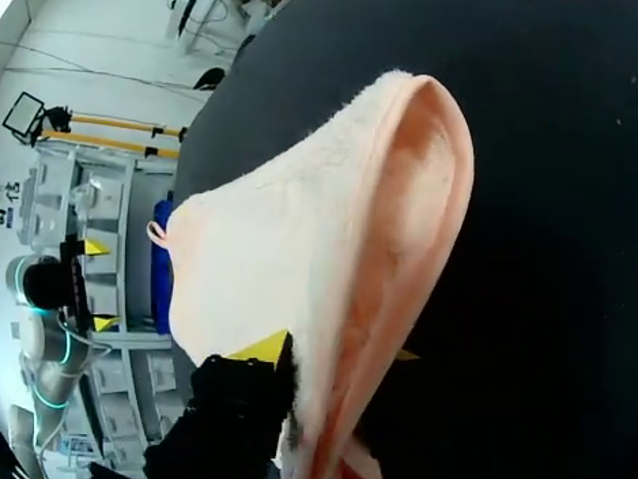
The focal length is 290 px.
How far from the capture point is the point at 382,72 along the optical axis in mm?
132

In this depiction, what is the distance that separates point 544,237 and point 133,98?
237.5cm

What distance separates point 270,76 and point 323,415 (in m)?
0.281

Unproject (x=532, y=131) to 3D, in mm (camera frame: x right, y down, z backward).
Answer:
(75, -38, -74)

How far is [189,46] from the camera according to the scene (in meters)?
1.739

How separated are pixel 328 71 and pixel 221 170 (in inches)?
8.42

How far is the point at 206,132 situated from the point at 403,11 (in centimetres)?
40.5

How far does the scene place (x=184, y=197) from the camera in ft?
1.745

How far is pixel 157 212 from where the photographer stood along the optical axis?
5.417ft

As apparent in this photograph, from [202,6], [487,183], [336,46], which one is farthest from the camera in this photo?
[202,6]

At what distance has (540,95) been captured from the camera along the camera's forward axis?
69mm

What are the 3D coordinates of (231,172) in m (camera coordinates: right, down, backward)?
(-0.098, -0.075, -0.307)

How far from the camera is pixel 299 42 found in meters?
0.208

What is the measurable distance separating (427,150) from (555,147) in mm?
47

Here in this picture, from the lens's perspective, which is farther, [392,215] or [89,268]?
[89,268]

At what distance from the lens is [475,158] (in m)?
0.095

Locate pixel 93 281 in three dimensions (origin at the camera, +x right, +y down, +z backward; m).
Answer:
(-1.410, 0.264, -1.366)

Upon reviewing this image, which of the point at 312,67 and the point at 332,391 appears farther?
the point at 312,67

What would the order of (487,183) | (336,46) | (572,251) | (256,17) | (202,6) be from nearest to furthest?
1. (572,251)
2. (487,183)
3. (336,46)
4. (202,6)
5. (256,17)

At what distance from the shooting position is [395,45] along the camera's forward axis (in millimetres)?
125

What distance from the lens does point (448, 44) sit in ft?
0.326

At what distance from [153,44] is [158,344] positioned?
2.298 m
